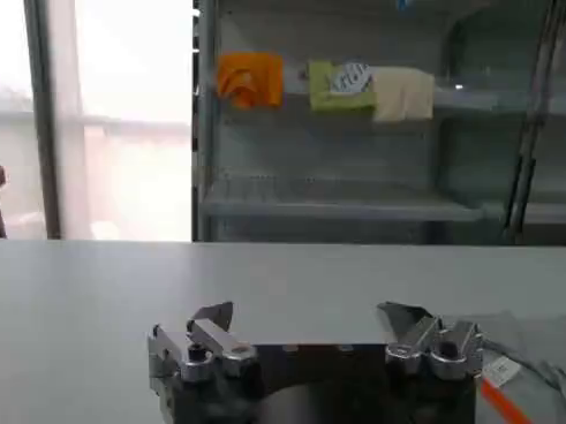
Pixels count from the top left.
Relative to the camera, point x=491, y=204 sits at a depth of 1232 mm.
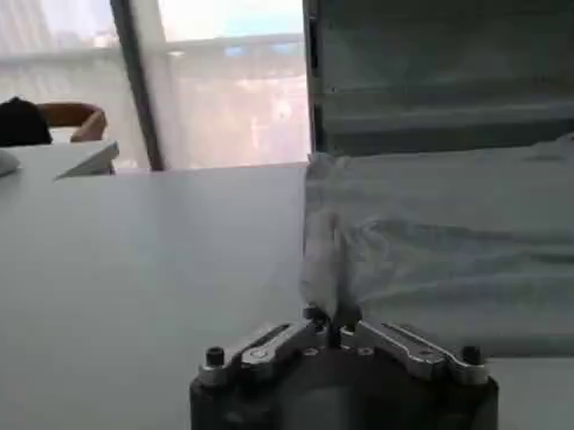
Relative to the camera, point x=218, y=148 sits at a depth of 1717 mm.
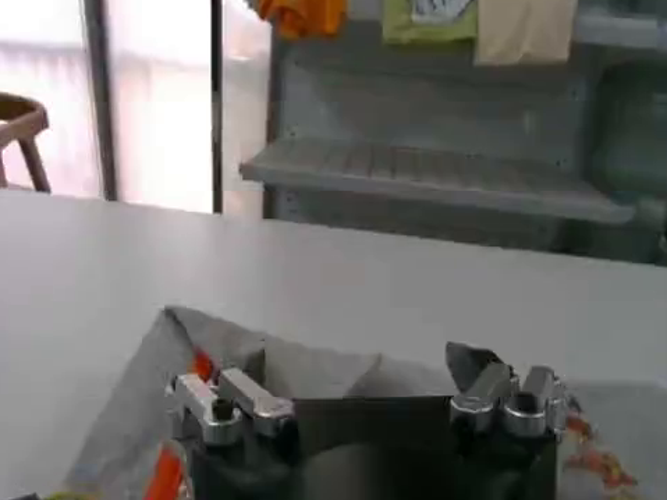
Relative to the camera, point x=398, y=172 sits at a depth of 1131 mm.
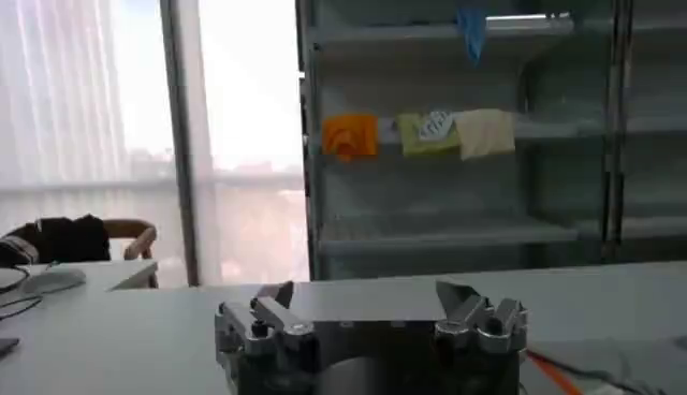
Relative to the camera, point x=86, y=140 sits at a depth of 1827 mm.
